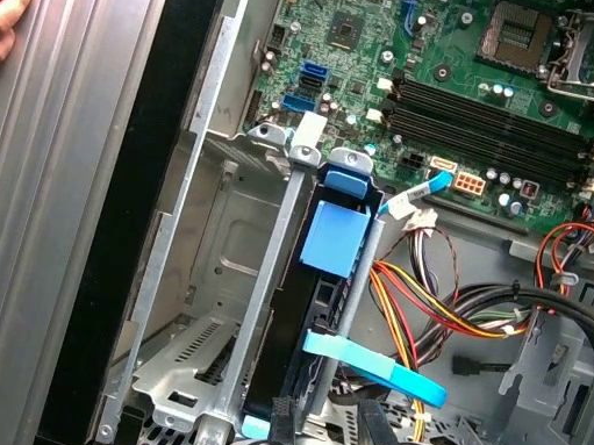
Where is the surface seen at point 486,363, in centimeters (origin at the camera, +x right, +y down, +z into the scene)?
(13.8, 10.3, 32.9)

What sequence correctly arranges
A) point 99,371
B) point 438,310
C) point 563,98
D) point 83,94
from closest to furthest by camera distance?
point 99,371 < point 438,310 < point 563,98 < point 83,94

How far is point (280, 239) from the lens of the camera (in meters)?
0.185

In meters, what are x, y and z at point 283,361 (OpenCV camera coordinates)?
(-0.006, 0.058, 0.188)

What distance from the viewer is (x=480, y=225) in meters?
0.326

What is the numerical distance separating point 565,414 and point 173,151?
1.058 feet

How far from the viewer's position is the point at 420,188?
0.268m

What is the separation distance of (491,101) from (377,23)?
3.69 inches

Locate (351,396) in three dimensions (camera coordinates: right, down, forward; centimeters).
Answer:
(3.3, 10.5, 27.2)

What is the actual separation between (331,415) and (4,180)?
0.302m

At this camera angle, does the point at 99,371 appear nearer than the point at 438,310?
Yes

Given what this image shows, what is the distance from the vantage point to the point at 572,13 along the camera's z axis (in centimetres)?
30.7

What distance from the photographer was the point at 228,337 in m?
0.296

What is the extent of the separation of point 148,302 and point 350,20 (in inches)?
9.44

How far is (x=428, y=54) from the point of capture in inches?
12.44

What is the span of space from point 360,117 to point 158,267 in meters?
0.194

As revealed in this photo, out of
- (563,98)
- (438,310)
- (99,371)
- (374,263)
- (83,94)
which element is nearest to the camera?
(99,371)

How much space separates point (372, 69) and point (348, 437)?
235 mm

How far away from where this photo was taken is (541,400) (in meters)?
0.274

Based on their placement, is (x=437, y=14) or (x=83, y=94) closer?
(x=437, y=14)

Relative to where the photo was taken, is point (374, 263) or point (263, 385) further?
point (374, 263)

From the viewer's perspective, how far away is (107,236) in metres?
0.169

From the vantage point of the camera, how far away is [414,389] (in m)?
0.171
